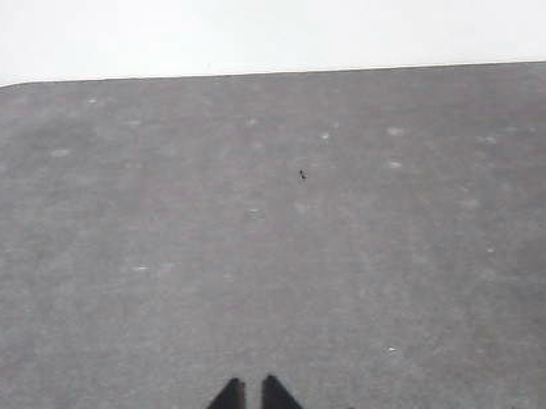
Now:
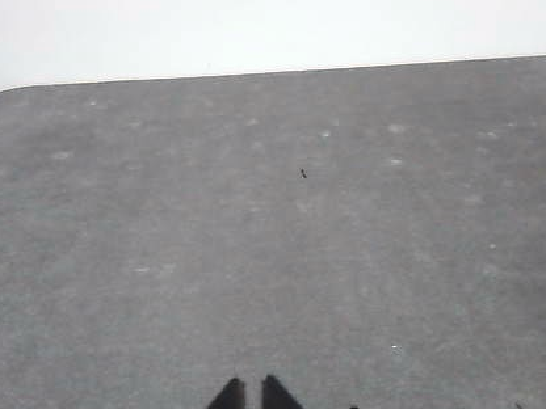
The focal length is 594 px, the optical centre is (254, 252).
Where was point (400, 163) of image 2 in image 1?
[400, 166]
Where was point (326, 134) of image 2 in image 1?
[325, 135]
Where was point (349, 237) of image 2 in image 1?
[348, 239]
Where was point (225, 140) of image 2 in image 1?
[224, 140]
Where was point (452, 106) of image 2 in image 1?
[451, 110]
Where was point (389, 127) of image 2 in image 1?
[388, 130]
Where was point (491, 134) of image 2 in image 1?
[490, 138]
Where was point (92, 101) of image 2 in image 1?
[92, 99]
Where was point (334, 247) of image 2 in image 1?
[332, 248]
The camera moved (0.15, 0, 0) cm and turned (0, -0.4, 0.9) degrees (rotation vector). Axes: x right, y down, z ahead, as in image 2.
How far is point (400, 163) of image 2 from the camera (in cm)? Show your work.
Match in image 1: (400, 166)
Lens distortion: small
Corrected for the turn = (400, 166) rotated by (0, 0.4, -0.9) degrees = (403, 164)
Parallax in x = 403 - 400 = 3 px, too small to triangulate
Depth: about 48.2 cm
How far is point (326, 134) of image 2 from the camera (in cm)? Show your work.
Match in image 1: (325, 135)
Lens distortion: small
Corrected for the turn = (325, 135) rotated by (0, 0.4, -0.9) degrees = (327, 134)
Parallax in x = 327 - 326 = 1 px, too small to triangulate
Depth: about 54.1 cm
